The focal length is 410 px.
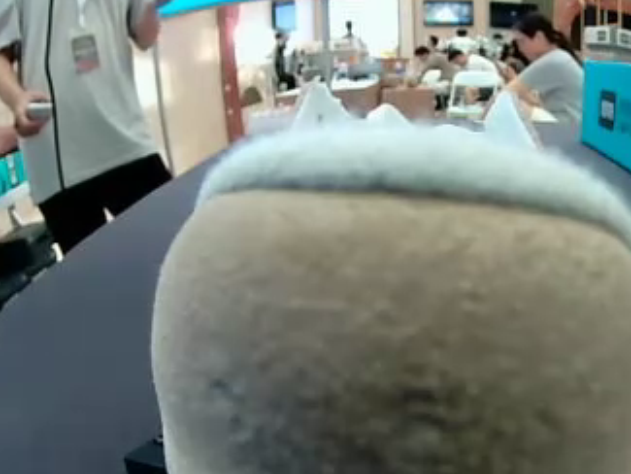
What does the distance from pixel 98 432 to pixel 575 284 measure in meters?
0.20

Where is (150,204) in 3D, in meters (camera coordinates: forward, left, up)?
(0.504, 0.218, 0.044)

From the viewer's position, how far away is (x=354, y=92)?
8.694 ft

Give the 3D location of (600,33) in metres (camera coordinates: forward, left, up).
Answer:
(3.592, -3.196, 2.586)

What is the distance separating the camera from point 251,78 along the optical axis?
4.67 m

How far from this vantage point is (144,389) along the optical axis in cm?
18.8

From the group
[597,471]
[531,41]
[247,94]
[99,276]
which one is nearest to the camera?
[597,471]

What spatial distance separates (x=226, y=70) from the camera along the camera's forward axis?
4496 mm

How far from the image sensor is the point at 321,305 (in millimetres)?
45

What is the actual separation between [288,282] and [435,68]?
4394mm

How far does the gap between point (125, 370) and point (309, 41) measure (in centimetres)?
491.5

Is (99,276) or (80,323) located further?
(99,276)

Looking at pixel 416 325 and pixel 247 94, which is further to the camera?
pixel 247 94

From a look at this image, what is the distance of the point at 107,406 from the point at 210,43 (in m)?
4.85

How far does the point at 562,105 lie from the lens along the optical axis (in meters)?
1.64

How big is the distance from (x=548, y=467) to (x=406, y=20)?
659.1 cm

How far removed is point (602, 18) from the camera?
14.556 ft

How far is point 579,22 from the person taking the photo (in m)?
4.70

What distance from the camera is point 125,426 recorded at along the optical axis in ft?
0.54

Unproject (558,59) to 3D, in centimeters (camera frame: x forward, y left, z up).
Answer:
(155.9, -108.3, 88.3)

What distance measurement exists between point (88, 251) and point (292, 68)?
444.3cm

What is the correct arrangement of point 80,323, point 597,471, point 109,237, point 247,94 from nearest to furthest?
point 597,471
point 80,323
point 109,237
point 247,94

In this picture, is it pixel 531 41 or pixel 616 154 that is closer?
pixel 616 154
